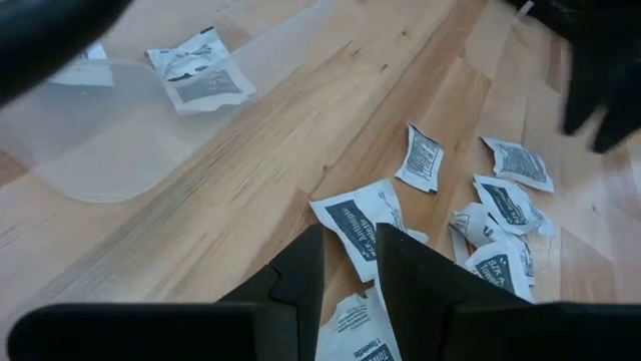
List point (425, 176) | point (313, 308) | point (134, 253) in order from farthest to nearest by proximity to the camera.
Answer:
point (425, 176), point (134, 253), point (313, 308)

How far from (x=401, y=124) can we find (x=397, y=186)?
0.059m

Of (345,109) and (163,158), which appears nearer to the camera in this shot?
(163,158)

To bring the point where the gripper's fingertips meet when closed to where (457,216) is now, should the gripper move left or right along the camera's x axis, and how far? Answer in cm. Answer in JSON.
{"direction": "right", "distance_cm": 6.8}

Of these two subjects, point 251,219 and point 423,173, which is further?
point 423,173

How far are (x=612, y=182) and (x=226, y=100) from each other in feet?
1.163

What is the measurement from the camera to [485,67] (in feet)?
1.129

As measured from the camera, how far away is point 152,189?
14.3 cm

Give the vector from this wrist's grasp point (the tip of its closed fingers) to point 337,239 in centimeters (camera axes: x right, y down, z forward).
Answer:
(-0.3, 0.8, 5.0)

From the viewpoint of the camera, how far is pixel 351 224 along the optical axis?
16.7 centimetres

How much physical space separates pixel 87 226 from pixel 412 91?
23.5 centimetres

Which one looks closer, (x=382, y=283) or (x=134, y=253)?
(x=382, y=283)

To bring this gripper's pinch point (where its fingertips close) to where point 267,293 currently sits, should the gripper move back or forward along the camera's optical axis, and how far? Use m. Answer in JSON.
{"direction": "back", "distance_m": 0.048}

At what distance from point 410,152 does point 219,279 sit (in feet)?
0.467

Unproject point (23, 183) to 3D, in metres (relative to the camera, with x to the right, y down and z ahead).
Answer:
(-0.117, 0.000, 0.125)

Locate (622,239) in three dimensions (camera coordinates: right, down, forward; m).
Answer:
(0.240, 0.045, 0.257)

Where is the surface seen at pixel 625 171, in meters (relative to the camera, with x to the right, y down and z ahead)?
(0.309, -0.012, 0.328)

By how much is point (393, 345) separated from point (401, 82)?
0.203 m

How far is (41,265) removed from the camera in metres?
0.113

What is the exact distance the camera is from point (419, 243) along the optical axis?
0.292 ft

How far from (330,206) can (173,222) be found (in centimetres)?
7.5

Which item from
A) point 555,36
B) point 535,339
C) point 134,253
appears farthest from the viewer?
point 555,36

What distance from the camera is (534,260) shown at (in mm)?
207

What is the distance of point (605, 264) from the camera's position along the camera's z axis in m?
0.231

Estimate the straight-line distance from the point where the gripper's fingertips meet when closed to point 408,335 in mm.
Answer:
37

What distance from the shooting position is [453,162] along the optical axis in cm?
23.2

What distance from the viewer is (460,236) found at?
0.190 m
